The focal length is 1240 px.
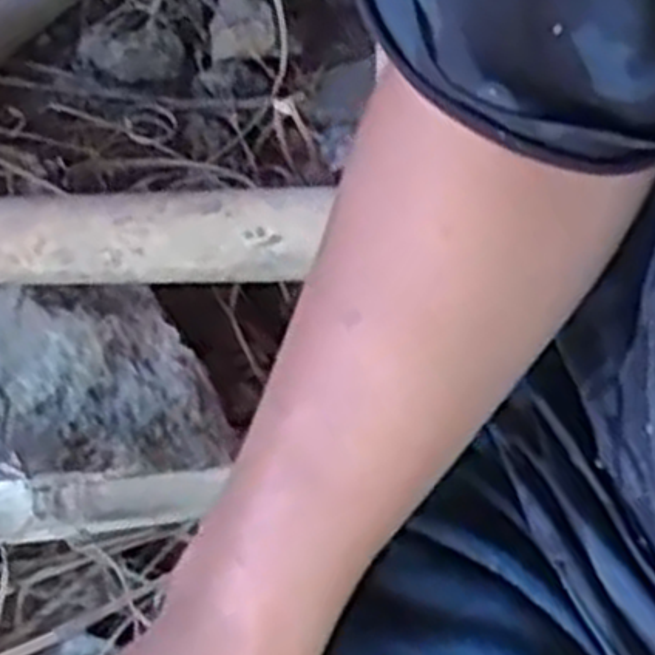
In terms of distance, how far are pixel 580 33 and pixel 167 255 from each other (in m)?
0.278

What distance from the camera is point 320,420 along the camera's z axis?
13.64 inches

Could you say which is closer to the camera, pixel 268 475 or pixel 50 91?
pixel 268 475

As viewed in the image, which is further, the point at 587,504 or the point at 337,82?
the point at 337,82

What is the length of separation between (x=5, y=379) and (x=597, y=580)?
0.365 m

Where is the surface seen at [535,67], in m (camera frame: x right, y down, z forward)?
(0.050, -0.063, 0.295)

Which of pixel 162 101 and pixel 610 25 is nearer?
pixel 610 25

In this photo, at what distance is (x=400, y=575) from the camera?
1.276 ft

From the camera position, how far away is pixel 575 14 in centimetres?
28.6

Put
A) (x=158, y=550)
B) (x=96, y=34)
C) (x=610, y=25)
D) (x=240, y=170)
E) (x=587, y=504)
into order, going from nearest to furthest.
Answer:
(x=610, y=25) → (x=587, y=504) → (x=158, y=550) → (x=240, y=170) → (x=96, y=34)

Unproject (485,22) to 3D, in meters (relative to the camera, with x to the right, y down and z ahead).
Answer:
(0.037, -0.071, 0.284)

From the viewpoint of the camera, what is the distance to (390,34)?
30.7 centimetres

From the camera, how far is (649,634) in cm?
35.6

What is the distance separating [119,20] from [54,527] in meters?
0.493

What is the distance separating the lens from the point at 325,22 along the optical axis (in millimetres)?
995

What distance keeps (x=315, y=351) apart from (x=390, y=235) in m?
0.039

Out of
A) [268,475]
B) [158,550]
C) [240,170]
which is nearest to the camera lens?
[268,475]

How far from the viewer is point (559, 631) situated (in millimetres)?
370

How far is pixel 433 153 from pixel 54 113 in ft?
1.917

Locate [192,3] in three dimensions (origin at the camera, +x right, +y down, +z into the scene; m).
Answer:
(-0.105, -0.251, 0.941)

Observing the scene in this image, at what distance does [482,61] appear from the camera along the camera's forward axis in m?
0.288

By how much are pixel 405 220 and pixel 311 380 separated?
52 millimetres

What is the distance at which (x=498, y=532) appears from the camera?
39.3cm
